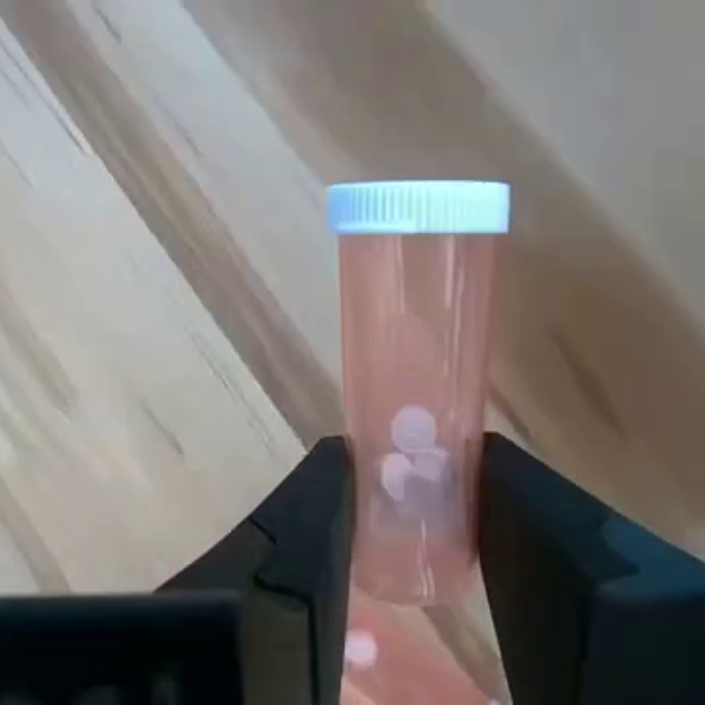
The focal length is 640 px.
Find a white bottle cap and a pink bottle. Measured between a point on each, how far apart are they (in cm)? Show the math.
White bottle cap: at (376, 206), depth ≈ 8.6 cm
Pink bottle: at (416, 228), depth ≈ 8.6 cm
Difference across the image ≈ 0.6 cm
Depth difference = 8.6 - 8.6 = 0.0 cm
Straight-line distance = √(difference across the image² + depth difference²) = √(0.6² + 0.0²) = 0.6 cm
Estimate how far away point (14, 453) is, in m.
0.188
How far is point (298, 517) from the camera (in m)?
0.074
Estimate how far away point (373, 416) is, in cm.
9.5
